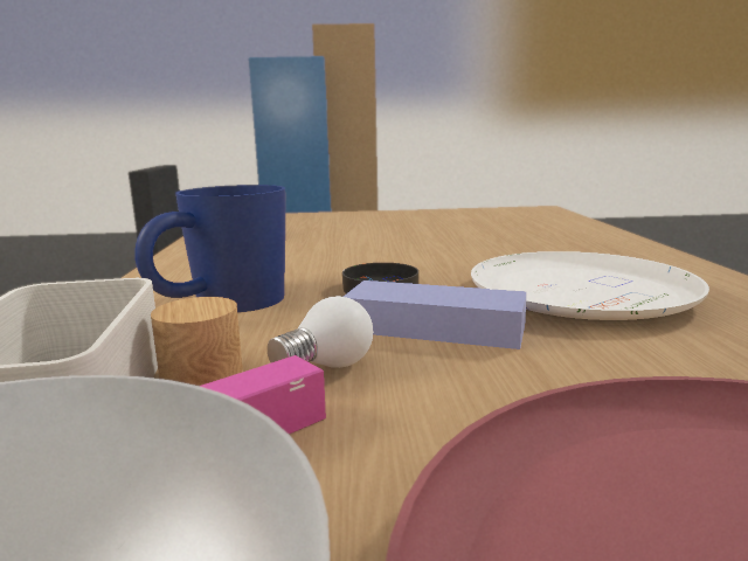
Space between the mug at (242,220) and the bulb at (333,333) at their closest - 0.09m
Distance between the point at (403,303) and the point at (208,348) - 0.11m
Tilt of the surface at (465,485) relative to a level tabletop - 28°
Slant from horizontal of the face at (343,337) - 77°
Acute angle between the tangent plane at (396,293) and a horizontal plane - 0°
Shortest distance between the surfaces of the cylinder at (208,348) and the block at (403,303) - 0.07m
